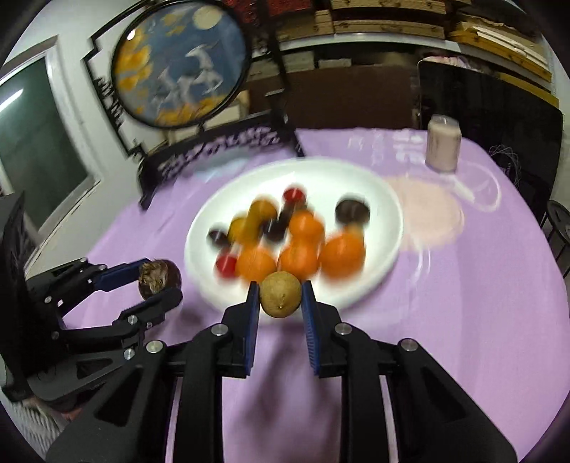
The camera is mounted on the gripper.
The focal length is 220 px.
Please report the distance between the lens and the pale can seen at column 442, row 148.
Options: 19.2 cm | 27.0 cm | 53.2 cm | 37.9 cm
27.0 cm
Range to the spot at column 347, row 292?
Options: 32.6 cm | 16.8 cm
16.8 cm
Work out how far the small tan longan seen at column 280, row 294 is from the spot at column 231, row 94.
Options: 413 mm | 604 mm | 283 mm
413 mm
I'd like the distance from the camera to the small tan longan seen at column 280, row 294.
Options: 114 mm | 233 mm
114 mm
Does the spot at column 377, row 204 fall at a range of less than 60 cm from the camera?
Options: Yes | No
Yes
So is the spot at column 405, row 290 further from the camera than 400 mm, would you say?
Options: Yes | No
No
